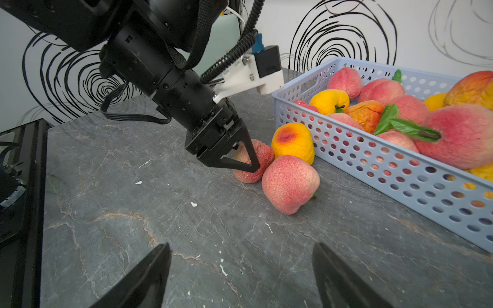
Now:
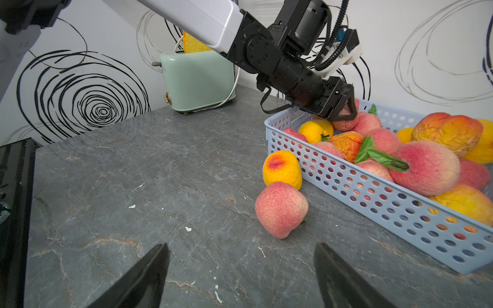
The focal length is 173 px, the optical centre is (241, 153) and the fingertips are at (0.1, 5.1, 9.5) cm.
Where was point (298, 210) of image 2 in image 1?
[308, 184]
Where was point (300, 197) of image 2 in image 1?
[310, 171]
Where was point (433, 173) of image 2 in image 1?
[472, 142]
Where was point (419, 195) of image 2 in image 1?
[453, 168]
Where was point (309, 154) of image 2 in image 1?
[322, 126]
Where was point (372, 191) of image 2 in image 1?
[393, 165]
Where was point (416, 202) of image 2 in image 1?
[447, 176]
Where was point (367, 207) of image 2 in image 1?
[386, 182]
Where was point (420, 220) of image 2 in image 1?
[451, 197]
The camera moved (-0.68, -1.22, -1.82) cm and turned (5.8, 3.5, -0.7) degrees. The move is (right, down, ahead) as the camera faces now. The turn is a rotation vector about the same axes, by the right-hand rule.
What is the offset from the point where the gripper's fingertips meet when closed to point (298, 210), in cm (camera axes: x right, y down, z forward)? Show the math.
Same point in image 1: (308, 184)
Lens distortion: small
Without the rotation = (308, 184) rotated by (-5.8, -3.5, 0.7) degrees = (297, 202)
Parallax in y = 202 - 210 = -8 px, too small to triangulate
Estimated depth ≈ 21.6 cm
Right of the camera ≈ 7.1 cm
Down from the camera ≈ 6.7 cm
From the fingertips = (right, down, depth) - fingertips = (7.1, 6.7, 21.6) - (0.1, 5.1, 9.5) = (7.0, 1.6, 12.1) cm
If I closed now, would that point be between the fingertips? no
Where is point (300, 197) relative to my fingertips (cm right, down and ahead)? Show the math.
Same point in image 1: (310, 171)
Lens distortion: small
Without the rotation = (310, 171) rotated by (-5.8, -3.5, 0.7) degrees = (299, 189)
Parallax in y = 189 - 197 = -8 px, too small to triangulate
Estimated depth ≈ 22.6 cm
Right of the camera ≈ 7.7 cm
Down from the camera ≈ 5.5 cm
From the fingertips = (right, down, depth) - fingertips = (7.7, 5.5, 22.6) - (0.1, 5.1, 9.5) = (7.6, 0.4, 13.1) cm
If I closed now, would that point be between the fingertips? no
